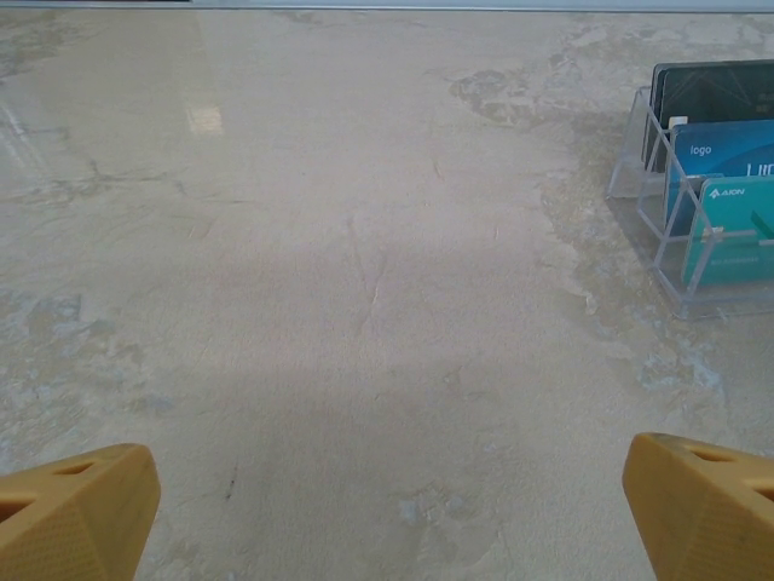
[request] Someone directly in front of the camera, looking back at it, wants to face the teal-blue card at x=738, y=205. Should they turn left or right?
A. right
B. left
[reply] B. left
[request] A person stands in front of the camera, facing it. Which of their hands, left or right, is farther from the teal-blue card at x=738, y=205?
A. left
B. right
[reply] B. right
